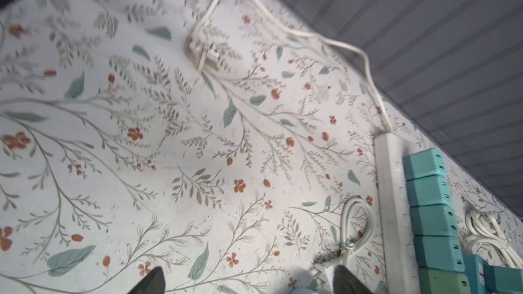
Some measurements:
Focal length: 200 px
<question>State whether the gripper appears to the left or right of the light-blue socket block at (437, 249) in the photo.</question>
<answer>left</answer>
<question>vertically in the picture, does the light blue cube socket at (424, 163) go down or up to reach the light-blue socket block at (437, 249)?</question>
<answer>down</answer>
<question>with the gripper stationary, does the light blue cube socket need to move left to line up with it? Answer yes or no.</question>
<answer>Yes</answer>
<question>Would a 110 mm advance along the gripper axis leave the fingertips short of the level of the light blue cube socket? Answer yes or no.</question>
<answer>Yes</answer>
